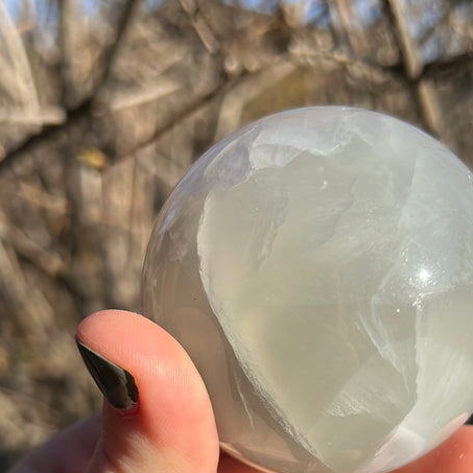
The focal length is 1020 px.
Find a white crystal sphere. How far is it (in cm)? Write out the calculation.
Pixel: (333, 291)
Edges: (245, 128), (421, 451)
Size in the image = √((421 − 245)² + (451 − 128)²) = 368 px
Real size ≈ 6.4 cm
Depth = focal length × real size ÷ size in the image = 1020 × 6.4 ÷ 368 = 17.7 cm
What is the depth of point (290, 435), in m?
0.182
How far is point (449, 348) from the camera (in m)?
0.181
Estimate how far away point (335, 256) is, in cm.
17.3
